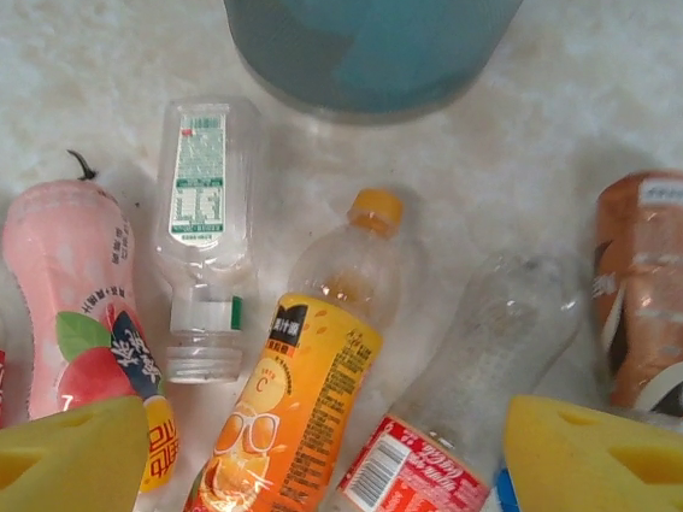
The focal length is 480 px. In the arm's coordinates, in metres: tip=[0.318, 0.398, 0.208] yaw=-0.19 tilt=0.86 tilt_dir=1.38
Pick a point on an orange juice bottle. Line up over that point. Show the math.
Orange juice bottle: at (299, 416)
Spot straight below the gripper: (323, 433)
Offset right in the image ≈ -0.011 m
Offset up in the image ≈ 0.007 m
Image right, in the arm's axes = (cos(yaw), sin(yaw)) = (cos(-0.19), sin(-0.19)) = (0.982, -0.189)
Image up, in the arm's axes = (-sin(yaw), cos(yaw)) = (0.189, 0.982)
Move = offset right × image right + offset up × image up = -0.011 × (0.982, -0.189) + 0.007 × (0.189, 0.982) = (-0.009, 0.009) m
Target = tip + move = (0.318, 0.398) + (-0.009, 0.009) = (0.309, 0.407) m
Length of the move = √((-0.009)² + 0.009²) = 0.013 m
Lined up already (within 0.02 m)? 0.013 < 0.02, so yes
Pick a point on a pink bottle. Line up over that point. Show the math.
Pink bottle: at (70, 295)
Spot straight below the gripper: (323, 433)
Offset right in the image ≈ -0.126 m
Offset up in the image ≈ 0.063 m
Image right, in the arm's axes = (cos(yaw), sin(yaw)) = (cos(-0.19), sin(-0.19)) = (0.982, -0.189)
Image up, in the arm's axes = (-sin(yaw), cos(yaw)) = (0.189, 0.982)
Move = offset right × image right + offset up × image up = -0.126 × (0.982, -0.189) + 0.063 × (0.189, 0.982) = (-0.112, 0.086) m
Target = tip + move = (0.318, 0.398) + (-0.112, 0.086) = (0.206, 0.484) m
Length of the move = √((-0.112)² + 0.086²) = 0.141 m
Lined up already (within 0.02 m)? 0.141 ≥ 0.02, so no
